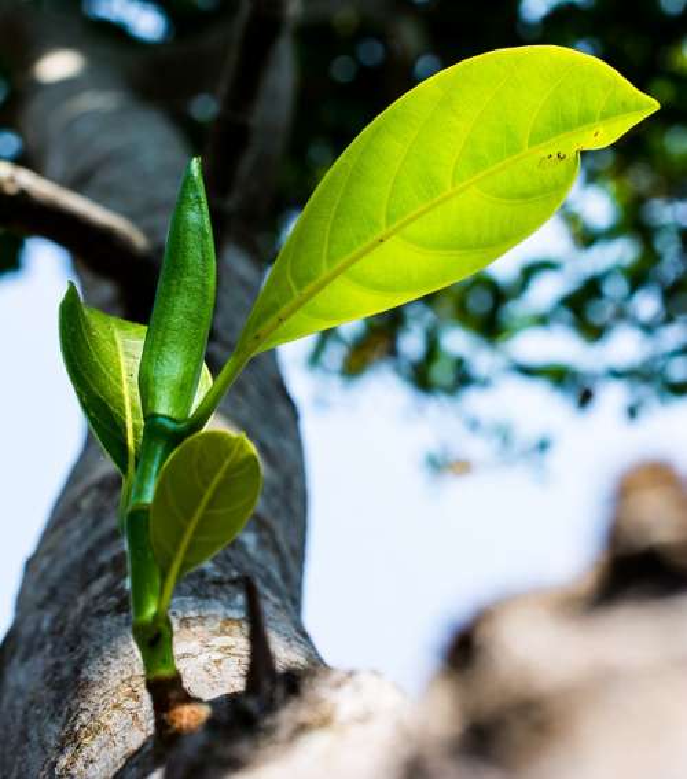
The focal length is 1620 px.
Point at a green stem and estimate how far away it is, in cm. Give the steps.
Pixel: (142, 551)
Endpoints: (150, 419), (150, 678)
Size in pixels = 678 - 419 = 259 px
Physical size ≈ 6.3 cm
Depth = focal length × physical size / size in pixels = 1620 × 6.3 / 259 = 39.4 cm
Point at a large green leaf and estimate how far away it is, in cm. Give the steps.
Pixel: (441, 186)
Endpoints: (235, 359), (606, 66)
Size in pixels = √((606 - 235)² + (359 - 66)²) = 473 px
Physical size ≈ 12.7 cm
Depth = focal length × physical size / size in pixels = 1620 × 12.7 / 473 = 43.5 cm
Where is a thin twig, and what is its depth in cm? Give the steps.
Pixel: (258, 649)
Endpoints: (249, 576), (264, 702)
Size in pixels = √((264 - 249)² + (702 - 576)²) = 127 px
Physical size ≈ 2.8 cm
Depth = focal length × physical size / size in pixels = 1620 × 2.8 / 127 = 35.7 cm
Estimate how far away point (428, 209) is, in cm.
43.8
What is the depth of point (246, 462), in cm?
39.5
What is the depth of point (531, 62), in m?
0.43
